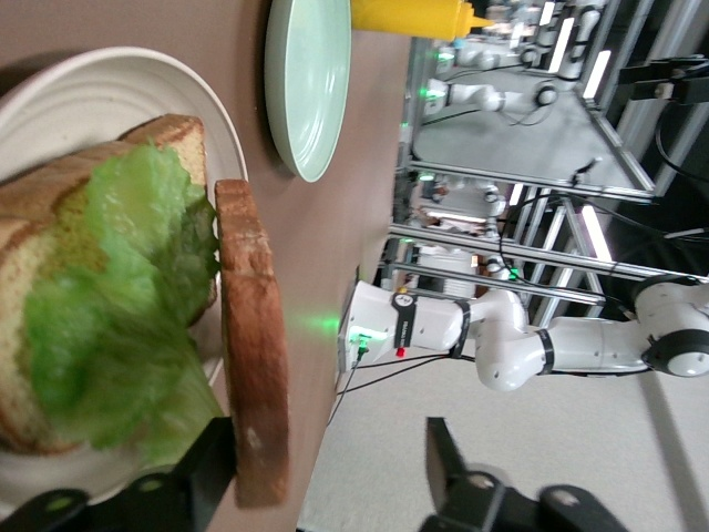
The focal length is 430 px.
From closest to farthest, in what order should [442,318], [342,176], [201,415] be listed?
[201,415] < [342,176] < [442,318]

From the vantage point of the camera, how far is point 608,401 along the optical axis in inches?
53.67

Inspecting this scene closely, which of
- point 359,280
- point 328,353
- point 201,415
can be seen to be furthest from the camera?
point 359,280

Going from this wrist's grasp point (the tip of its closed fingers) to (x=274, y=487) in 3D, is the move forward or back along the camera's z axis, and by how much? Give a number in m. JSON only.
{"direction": "back", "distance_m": 0.024}

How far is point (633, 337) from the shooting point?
86.1cm

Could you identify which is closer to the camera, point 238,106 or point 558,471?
point 238,106

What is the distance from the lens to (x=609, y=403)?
1.36 meters

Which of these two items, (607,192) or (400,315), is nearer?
(400,315)

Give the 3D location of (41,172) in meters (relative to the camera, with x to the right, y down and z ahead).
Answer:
(-0.115, -0.036, 0.155)

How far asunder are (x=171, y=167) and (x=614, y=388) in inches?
62.48

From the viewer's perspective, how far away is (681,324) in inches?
30.60

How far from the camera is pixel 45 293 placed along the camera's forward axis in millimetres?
145

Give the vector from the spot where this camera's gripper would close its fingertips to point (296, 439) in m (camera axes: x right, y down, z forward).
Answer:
(-0.088, 0.206, 0.516)

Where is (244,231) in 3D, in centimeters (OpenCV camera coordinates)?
(-4.1, -1.4, 15.4)

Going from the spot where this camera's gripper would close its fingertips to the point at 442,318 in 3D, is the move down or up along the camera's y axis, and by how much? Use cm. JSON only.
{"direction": "down", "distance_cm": 4.2}

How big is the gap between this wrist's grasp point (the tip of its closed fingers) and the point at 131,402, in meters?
0.08

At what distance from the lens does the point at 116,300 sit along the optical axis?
0.508 ft

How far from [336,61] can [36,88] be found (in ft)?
1.25

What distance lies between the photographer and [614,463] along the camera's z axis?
121.3 cm

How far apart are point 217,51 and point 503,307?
83.5 cm

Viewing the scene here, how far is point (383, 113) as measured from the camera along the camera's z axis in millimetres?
1032

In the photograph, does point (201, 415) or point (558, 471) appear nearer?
point (201, 415)

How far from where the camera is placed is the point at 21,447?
0.16 m

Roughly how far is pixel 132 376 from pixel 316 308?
0.50 metres

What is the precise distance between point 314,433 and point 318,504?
0.38m

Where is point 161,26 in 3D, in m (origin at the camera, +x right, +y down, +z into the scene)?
(-0.100, -0.125, 0.217)

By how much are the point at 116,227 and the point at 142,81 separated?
0.08 metres
